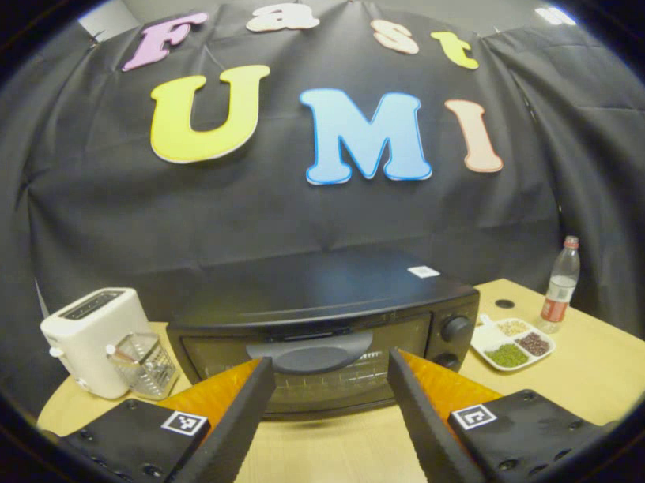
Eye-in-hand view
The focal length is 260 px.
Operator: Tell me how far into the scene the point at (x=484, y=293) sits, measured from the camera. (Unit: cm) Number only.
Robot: 59.8
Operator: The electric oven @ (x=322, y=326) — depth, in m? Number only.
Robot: 0.230
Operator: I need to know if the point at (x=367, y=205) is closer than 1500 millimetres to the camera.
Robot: Yes
